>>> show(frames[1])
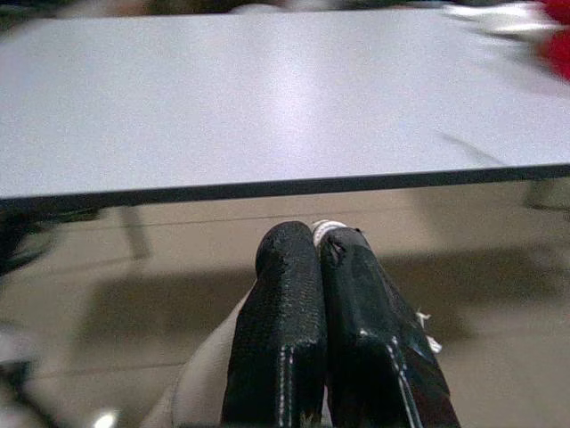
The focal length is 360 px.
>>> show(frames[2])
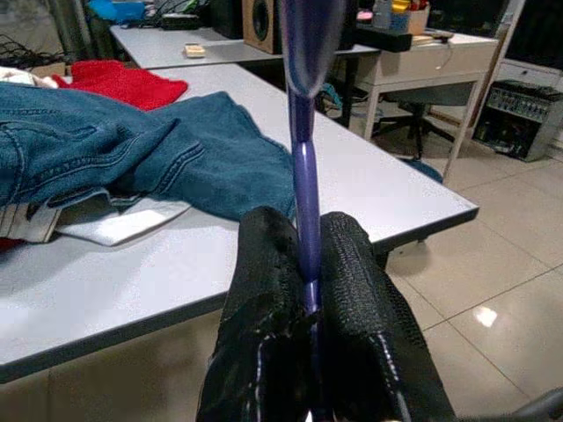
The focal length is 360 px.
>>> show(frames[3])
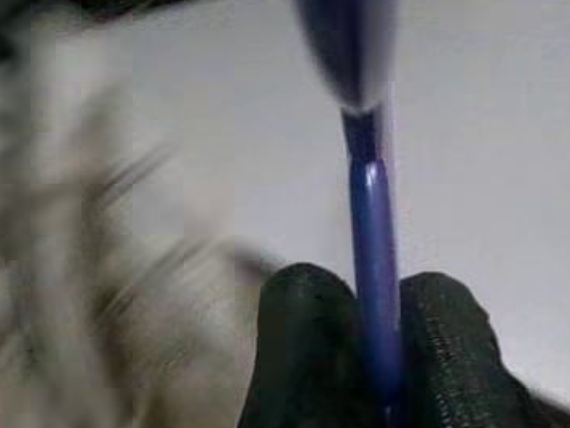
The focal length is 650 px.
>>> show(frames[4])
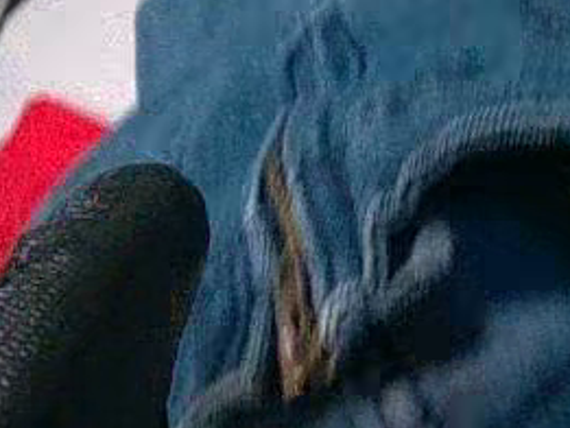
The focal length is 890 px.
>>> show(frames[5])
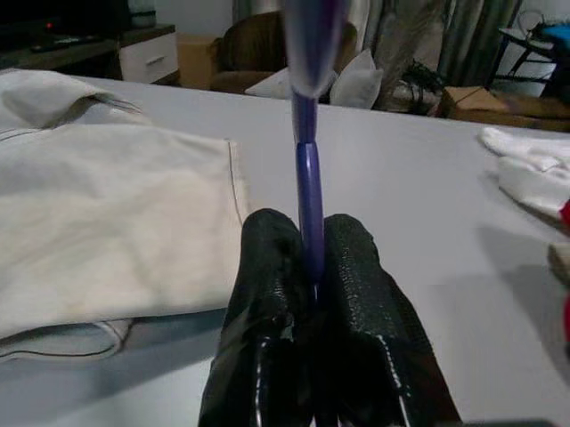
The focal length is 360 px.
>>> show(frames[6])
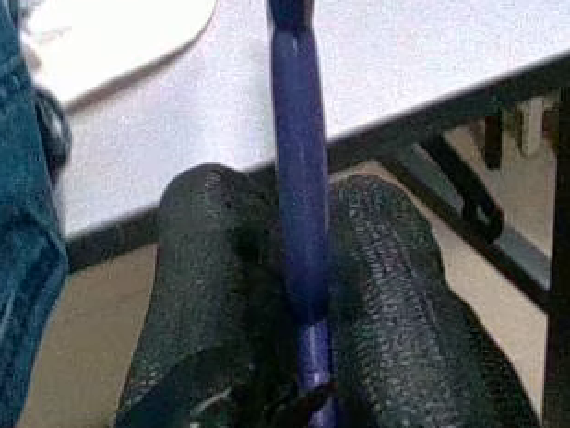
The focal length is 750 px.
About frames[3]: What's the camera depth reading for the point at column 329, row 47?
7.6cm.
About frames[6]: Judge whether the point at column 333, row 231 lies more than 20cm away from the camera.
No.
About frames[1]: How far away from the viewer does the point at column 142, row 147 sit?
29.8cm.
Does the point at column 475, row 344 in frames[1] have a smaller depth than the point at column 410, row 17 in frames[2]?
Yes.
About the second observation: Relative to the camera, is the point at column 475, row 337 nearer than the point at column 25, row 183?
No.
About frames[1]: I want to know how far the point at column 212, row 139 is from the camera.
31.2cm.
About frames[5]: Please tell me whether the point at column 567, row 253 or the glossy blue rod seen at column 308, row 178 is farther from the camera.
The point at column 567, row 253.
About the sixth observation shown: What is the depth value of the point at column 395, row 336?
6.4cm.
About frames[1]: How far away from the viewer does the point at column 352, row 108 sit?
36.8cm.
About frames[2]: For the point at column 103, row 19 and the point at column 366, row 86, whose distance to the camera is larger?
The point at column 103, row 19.
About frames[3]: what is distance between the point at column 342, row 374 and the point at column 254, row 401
1.0cm.
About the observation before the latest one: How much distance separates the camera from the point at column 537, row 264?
30.1cm.
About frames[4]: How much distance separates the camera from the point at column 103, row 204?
8.9cm.
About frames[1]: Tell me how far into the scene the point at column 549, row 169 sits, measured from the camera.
30.2cm.
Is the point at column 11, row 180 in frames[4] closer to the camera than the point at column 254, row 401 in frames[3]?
No.
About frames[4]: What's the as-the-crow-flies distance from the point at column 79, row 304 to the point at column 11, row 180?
43.6cm.
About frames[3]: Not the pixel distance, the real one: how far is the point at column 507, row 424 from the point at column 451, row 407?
0.6cm.
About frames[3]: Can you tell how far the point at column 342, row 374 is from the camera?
7.0cm.
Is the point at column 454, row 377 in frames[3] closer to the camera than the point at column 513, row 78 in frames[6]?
Yes.
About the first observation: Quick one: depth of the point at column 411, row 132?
33.1cm.
